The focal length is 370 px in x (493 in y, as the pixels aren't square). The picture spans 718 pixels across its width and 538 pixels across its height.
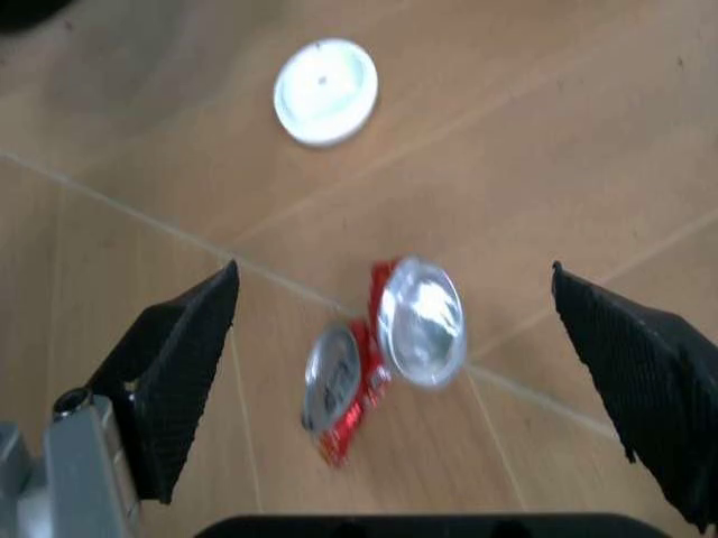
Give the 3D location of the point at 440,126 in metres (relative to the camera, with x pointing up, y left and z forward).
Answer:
(0.084, -0.065, 0.278)

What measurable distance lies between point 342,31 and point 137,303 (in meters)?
0.252

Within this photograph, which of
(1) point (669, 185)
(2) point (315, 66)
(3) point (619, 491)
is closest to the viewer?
(3) point (619, 491)

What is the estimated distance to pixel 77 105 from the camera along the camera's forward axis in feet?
1.199

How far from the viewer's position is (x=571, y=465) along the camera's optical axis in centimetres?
18.1

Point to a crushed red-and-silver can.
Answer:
(387, 349)

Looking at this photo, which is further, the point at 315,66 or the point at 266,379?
the point at 315,66

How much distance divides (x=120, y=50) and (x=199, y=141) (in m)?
0.174

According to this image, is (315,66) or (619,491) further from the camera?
(315,66)

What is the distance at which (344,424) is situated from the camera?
20.1 cm

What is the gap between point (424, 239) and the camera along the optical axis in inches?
9.55

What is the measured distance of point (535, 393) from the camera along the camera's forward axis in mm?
196

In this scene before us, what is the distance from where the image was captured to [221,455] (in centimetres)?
21.0

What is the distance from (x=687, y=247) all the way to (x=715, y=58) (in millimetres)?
134

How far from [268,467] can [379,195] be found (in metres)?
0.153

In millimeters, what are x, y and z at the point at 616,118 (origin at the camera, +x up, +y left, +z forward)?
(83, -186, 256)

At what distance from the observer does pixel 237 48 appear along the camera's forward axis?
359 mm

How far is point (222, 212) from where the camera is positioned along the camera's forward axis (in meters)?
0.279
